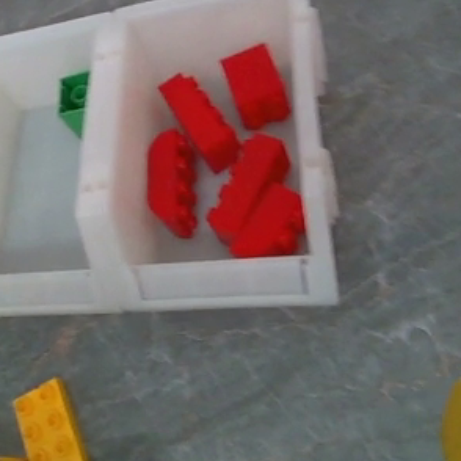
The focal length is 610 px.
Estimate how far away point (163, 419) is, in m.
0.348
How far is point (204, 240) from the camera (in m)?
0.380
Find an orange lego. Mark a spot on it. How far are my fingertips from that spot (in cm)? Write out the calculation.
Where the fingertips would meet: pixel (149, 407), depth ≈ 9.3 cm
Orange lego: pixel (52, 439), depth ≈ 35.6 cm
Forward = object depth - fingertip depth = 35.6 - 9.3 = 26.3 cm
Right of the fingertips ≈ -5.6 cm
Down from the fingertips ≈ 11.8 cm
Distance = √(forward² + right² + down²) = √(26.3² + (-5.6)² + 11.8²) = 29.4 cm
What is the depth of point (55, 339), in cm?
39.5
